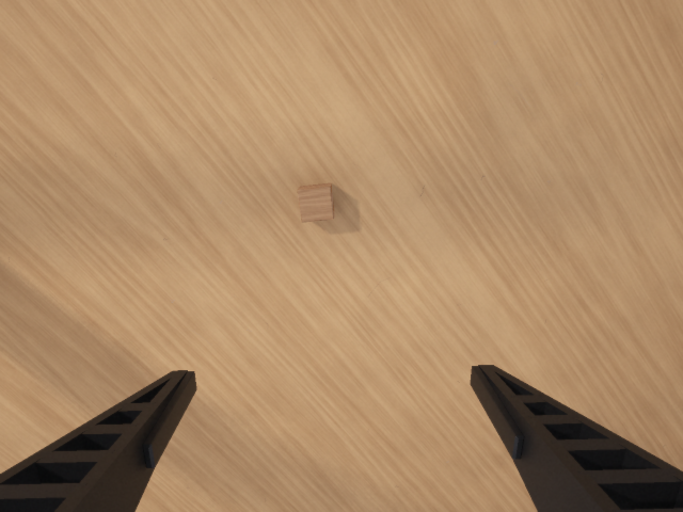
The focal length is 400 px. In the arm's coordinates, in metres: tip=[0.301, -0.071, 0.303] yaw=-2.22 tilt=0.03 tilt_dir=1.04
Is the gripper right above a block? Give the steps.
Block: at (316, 203)
Spot straight below the gripper: (340, 213)
Gap right in the picture ≈ -0.019 m
Gap up in the picture ≈ 0.013 m
Picture right, in the arm's axes = (cos(yaw), sin(yaw)) = (cos(-2.22), sin(-2.22)) = (-0.605, -0.797)
Picture up, in the arm's axes = (-sin(yaw), cos(yaw)) = (0.797, -0.605)
Move = gap right * picture right + gap up * picture up = -0.019 * (-0.605, -0.797) + 0.013 * (0.797, -0.605) = (0.022, 0.007) m
Goal = tip + move = (0.301, -0.071) + (0.022, 0.007) = (0.323, -0.064) m
Length of the move = sqrt(0.022^2 + 0.007^2) = 0.023 m
Lined up (within 0.02 m)? 0.023 >= 0.02, so no
